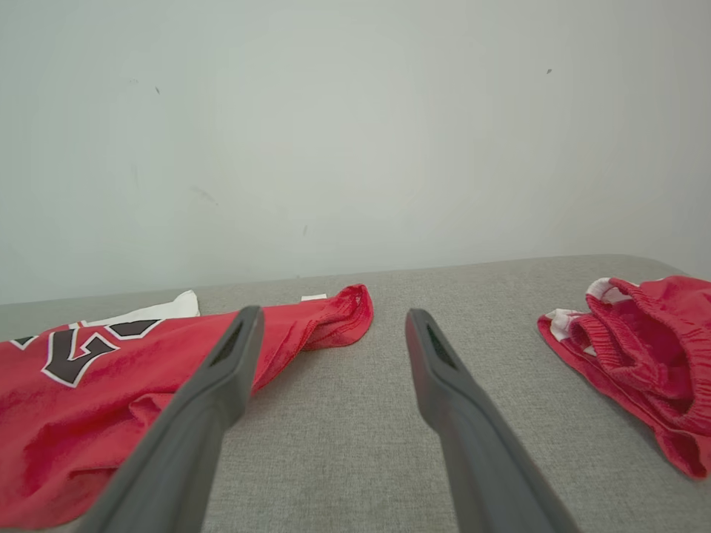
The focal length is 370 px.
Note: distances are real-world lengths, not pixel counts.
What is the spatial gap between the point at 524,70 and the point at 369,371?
1.510ft

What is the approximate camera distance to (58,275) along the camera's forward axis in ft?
2.150

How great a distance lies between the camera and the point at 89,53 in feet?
1.596

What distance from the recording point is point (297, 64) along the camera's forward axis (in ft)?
1.611

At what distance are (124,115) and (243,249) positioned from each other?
0.887 ft

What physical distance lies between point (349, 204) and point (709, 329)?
0.450 metres

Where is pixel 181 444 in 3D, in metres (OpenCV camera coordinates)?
(-0.031, 0.032, 0.063)

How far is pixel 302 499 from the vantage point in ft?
0.617

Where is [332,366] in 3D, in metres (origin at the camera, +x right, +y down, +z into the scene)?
(-0.017, 0.076, 0.272)

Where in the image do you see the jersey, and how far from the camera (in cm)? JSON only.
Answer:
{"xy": [52, 391], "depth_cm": 22.2}

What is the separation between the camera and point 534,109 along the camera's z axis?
51.1 cm

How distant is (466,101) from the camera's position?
0.508m

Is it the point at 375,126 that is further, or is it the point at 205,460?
the point at 375,126

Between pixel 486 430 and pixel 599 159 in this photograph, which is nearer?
pixel 486 430

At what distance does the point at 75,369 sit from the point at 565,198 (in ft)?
2.078

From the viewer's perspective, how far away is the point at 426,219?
58.7cm

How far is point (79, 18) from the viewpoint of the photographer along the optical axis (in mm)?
467

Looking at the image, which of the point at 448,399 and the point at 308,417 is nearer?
the point at 448,399
